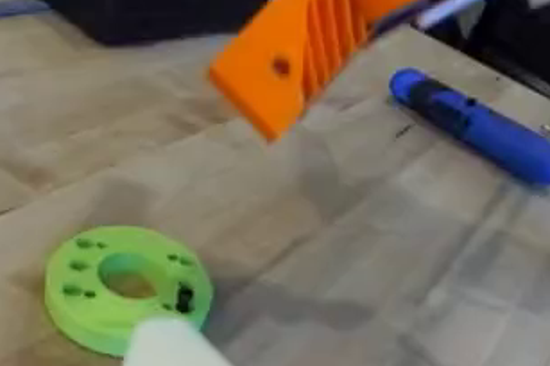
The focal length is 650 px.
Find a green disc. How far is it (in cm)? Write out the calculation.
Pixel: (128, 277)
Opposite edges: (49, 312), (198, 261)
Apparent size = √((198 - 49)² + (312 - 261)²) = 157 px
True size ≈ 9.0 cm
Depth = focal length · true size / apparent size = 650 · 9.0 / 157 = 37.3 cm
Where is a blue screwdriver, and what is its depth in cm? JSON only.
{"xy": [479, 126], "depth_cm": 67.2}
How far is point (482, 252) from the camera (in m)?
0.54
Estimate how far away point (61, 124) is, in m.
0.49
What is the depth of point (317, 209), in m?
0.51
